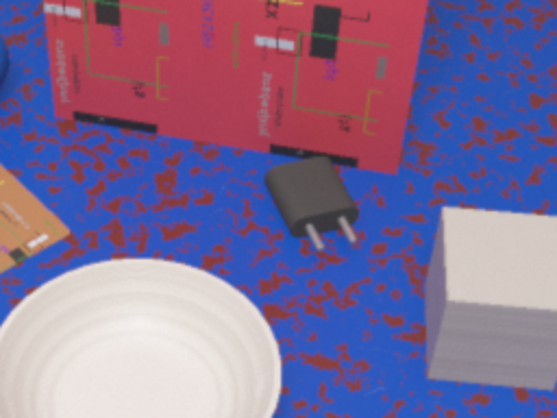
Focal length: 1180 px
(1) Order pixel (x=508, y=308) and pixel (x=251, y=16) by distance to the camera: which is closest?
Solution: pixel (x=508, y=308)
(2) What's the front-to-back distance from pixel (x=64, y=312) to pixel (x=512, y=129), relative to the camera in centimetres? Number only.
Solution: 14.6
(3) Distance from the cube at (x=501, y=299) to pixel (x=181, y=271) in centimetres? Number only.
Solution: 15.6
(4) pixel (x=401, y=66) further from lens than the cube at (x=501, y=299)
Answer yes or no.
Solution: yes
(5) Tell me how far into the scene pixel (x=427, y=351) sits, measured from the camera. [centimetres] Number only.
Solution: 59.4
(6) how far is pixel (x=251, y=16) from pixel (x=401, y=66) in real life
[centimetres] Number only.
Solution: 8.4
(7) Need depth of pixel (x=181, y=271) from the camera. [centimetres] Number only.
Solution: 58.7
